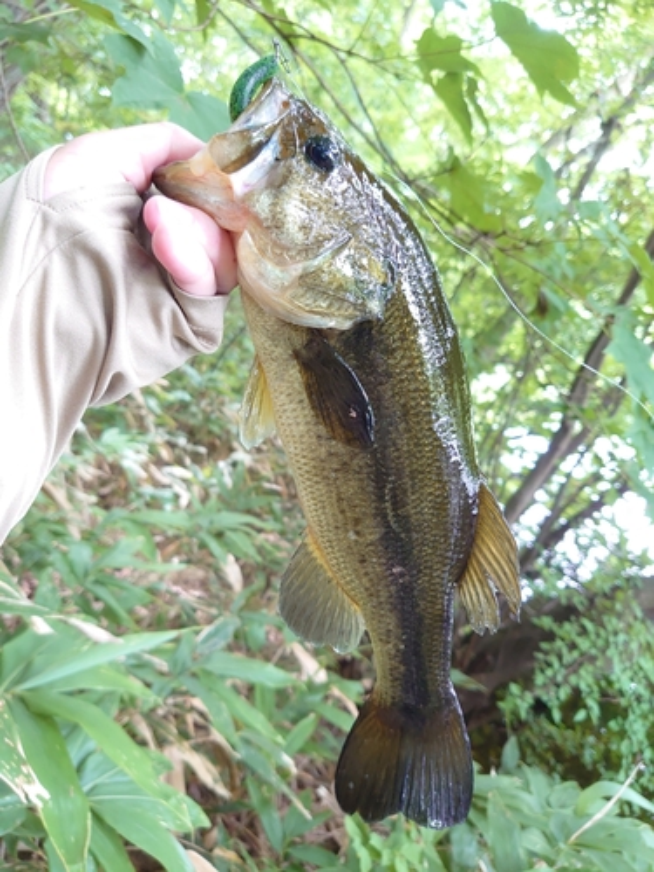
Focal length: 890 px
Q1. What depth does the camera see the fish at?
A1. 39.3 centimeters

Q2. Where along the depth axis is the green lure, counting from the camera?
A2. 37.0 centimeters

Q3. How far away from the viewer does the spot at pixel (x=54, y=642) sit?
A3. 47.4 centimeters

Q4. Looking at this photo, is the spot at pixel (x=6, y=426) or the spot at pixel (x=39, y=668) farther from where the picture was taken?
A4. The spot at pixel (x=39, y=668)

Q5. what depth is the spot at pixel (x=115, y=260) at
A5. 36.5 centimeters

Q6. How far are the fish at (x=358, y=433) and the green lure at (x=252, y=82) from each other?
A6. 15.4 centimeters

